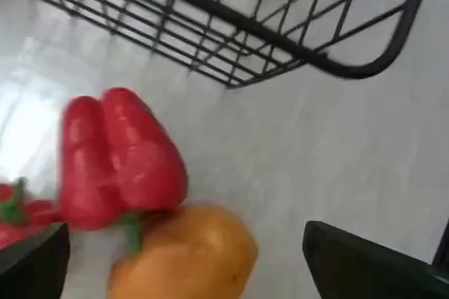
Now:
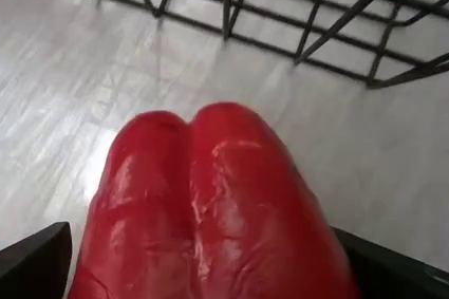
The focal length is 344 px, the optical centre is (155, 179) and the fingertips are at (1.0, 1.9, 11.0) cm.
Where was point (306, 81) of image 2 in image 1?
[196, 81]
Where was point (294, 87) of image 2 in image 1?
[189, 84]
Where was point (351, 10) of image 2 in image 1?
[219, 44]
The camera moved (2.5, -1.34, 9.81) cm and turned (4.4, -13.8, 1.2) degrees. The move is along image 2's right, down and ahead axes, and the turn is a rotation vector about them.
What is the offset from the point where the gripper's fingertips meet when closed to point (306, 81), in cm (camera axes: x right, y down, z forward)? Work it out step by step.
Match in image 1: (196, 81)
Lens distortion: small, but there's too little parallax to triangulate reliably
Depth by eye: about 13.6 cm
Right of the camera = (x - centre x) * depth / focal length = (306 - 155) * 13.6 / 344 = 6.0 cm
Down from the camera = (y - centre y) * depth / focal length = (81 - 179) * 13.6 / 344 = -3.9 cm
Offset = (right, down, depth) - fingertips = (6.0, -3.9, 13.6) - (1.0, 1.9, 11.0) = (5.0, -5.8, 2.6) cm
If I closed now, would that point be between the fingertips? no
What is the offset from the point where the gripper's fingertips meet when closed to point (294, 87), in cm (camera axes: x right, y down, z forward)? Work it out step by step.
Match in image 1: (189, 84)
Lens distortion: small
Corrected for the turn = (189, 84) rotated by (-4.4, 13.8, -1.2) degrees = (273, 106)
Shift in x = 273 - 294 = -21 px
Pixels from centre = 273 - 155 = 118 px
Depth = (focal length * move right - pixels from centre * move ahead) / shift = (344 * 2.5 - 118 * 9.81) / (-21) = (860 - 1157.58) / (-21) = -297.58 / (-21) = 14.2 cm
Right of the camera = (x - centre x) * depth / focal length = (294 - 155) * 14.2 / 344 = 5.7 cm
Down from the camera = (y - centre y) * depth / focal length = (87 - 179) * 14.2 / 344 = -3.8 cm
Offset = (right, down, depth) - fingertips = (5.7, -3.8, 14.2) - (1.0, 1.9, 11.0) = (4.7, -5.7, 3.2) cm
If I closed now, would that point be between the fingertips? no
